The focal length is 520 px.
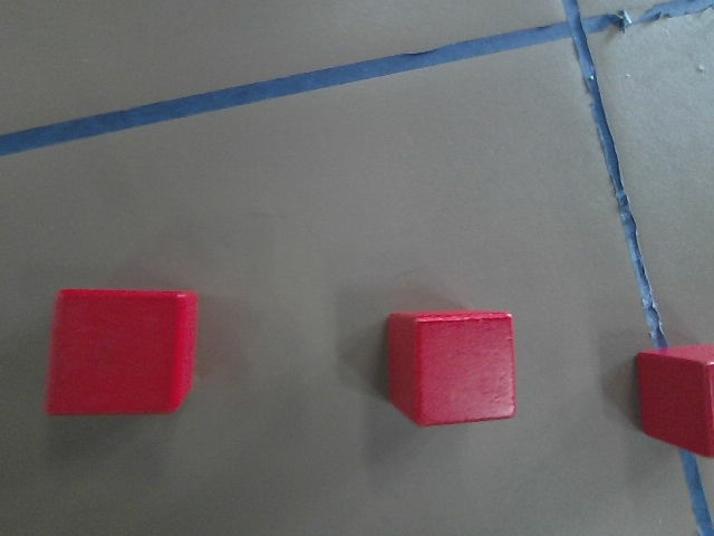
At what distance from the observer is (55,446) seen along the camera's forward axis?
0.250 metres

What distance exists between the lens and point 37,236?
25.3 centimetres

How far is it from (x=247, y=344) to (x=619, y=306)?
0.219 m

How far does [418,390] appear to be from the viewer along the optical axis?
235 mm

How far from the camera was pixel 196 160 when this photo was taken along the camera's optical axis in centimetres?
26.9

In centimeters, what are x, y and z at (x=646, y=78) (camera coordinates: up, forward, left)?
(12.0, 32.2, -18.0)

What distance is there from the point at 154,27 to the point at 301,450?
0.233 m

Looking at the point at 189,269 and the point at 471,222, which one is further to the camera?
the point at 471,222

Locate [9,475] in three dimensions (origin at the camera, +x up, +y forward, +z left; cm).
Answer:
(-9.7, 24.6, 16.6)

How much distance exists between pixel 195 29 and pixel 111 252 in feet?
0.408

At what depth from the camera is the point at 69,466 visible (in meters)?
0.251

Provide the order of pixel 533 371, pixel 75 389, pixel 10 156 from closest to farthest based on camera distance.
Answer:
pixel 75 389 → pixel 10 156 → pixel 533 371

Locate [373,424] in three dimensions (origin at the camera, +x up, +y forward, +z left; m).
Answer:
(-0.083, 0.280, -0.008)

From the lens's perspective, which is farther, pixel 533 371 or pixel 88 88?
pixel 533 371

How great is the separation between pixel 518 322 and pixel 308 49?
7.56 inches

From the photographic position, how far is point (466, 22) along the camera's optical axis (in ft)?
0.989

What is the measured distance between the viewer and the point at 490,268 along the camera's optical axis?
0.973 ft

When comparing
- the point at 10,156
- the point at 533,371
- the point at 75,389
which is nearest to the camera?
the point at 75,389

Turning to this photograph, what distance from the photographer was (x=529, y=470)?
0.968 ft

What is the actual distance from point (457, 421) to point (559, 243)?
13.1 cm

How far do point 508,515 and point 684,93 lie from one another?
0.280m

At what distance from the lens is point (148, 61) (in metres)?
0.267

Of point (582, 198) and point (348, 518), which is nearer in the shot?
point (348, 518)
